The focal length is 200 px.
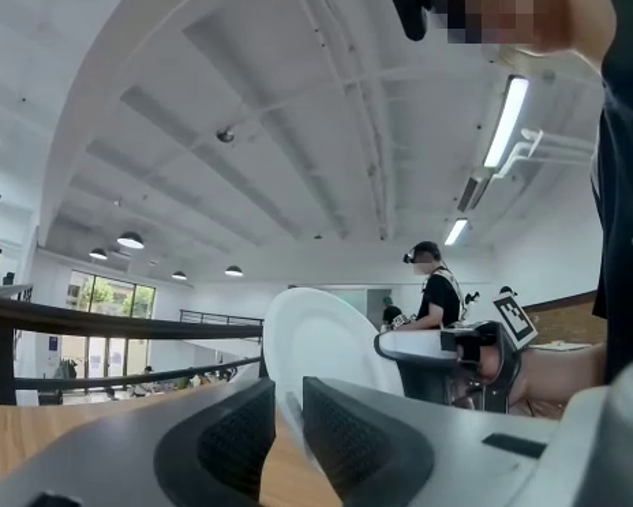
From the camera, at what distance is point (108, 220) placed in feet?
14.454

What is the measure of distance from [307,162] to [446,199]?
2.857 meters

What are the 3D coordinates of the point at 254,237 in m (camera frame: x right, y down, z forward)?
(-2.008, -0.532, 6.552)

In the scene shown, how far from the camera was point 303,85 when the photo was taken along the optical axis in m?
2.185

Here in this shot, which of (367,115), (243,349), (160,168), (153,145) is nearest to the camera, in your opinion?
(367,115)

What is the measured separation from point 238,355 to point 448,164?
25.447 feet

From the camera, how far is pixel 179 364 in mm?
6341

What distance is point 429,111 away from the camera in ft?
7.333

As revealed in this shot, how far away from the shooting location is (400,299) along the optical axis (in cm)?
556.0

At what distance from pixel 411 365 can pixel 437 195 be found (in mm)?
4515

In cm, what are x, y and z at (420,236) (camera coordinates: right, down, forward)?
(294.5, -51.4, 564.7)

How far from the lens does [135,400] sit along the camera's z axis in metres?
0.423

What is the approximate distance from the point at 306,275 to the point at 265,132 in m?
4.419

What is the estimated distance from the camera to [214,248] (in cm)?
674.1

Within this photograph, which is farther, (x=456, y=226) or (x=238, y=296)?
(x=238, y=296)

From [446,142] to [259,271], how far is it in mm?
6029

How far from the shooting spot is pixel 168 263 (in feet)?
21.222

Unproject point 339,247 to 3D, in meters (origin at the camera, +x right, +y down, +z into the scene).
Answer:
(0.679, -0.188, 6.266)

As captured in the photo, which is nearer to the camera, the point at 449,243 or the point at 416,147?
the point at 416,147

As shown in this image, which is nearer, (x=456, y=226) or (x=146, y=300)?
(x=456, y=226)

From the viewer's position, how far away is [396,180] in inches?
143.14

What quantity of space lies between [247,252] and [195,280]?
248.8 cm

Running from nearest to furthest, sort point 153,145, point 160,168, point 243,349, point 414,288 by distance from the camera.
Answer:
1. point 153,145
2. point 160,168
3. point 414,288
4. point 243,349
